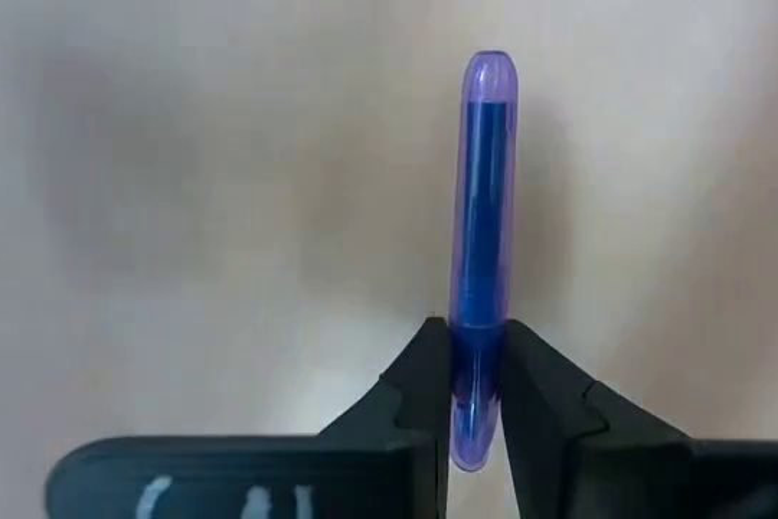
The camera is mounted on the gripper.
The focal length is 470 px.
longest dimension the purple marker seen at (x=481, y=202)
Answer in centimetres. 8.7 cm
